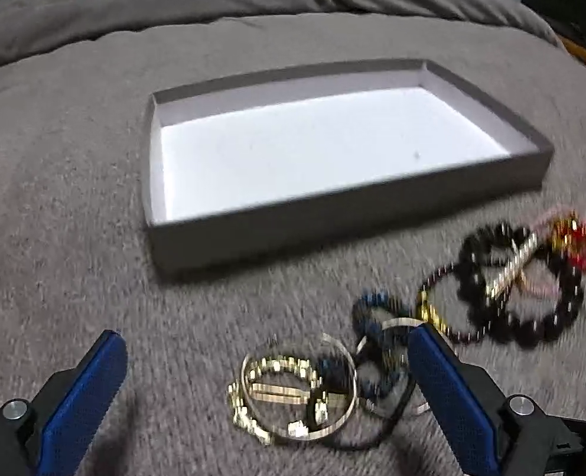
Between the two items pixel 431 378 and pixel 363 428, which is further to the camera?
pixel 363 428

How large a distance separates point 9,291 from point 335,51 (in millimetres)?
477

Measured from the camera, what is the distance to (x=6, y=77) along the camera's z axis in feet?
1.562

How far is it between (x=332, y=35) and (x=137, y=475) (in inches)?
23.55

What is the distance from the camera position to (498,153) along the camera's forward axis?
275 millimetres

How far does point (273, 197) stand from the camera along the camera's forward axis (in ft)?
0.771

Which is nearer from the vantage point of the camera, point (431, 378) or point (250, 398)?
point (431, 378)

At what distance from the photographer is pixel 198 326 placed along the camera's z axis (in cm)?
16.3

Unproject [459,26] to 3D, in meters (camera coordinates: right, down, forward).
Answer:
(0.379, -0.463, 0.649)

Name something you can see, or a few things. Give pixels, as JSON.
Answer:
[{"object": "gold bangles", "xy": [291, 397]}]

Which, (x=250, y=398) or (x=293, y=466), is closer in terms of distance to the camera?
(x=293, y=466)

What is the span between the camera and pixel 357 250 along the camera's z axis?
20.0cm

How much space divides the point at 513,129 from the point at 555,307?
0.175 meters

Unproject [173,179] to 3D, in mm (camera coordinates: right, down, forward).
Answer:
(-86, -42, 250)

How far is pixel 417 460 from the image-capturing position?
0.113 m

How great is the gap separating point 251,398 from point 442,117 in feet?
0.989

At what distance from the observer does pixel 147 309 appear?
168mm

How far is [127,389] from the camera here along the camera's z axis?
13.4 centimetres
